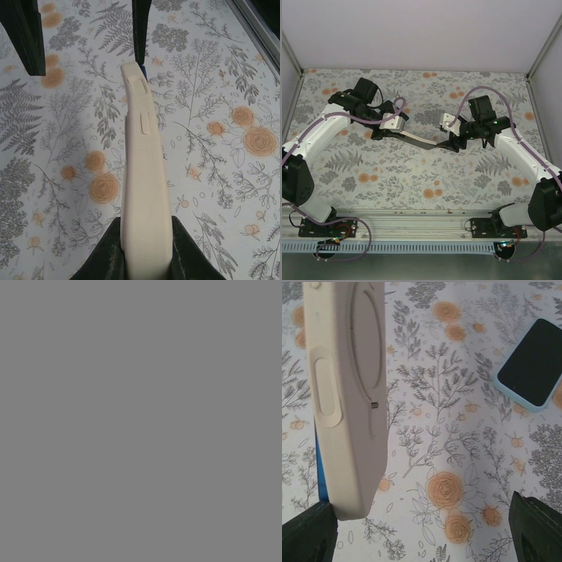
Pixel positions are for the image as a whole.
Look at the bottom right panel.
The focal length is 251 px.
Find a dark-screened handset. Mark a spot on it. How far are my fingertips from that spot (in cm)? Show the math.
Where the fingertips would meet: at (428, 513), depth ≈ 9.5 cm
Dark-screened handset: at (537, 362), depth ≈ 33.8 cm
Ahead = object depth − fingertip depth = 33.8 − 9.5 = 24.3 cm
Right of the fingertips ≈ 15.2 cm
Down from the fingertips ≈ -11.7 cm
Distance = √(ahead² + right² + down²) = √(24.3² + 15.2² + (-11.7)²) = 31.0 cm
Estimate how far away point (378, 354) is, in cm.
13.2
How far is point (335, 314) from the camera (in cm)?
8.2
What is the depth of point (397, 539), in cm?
24.5
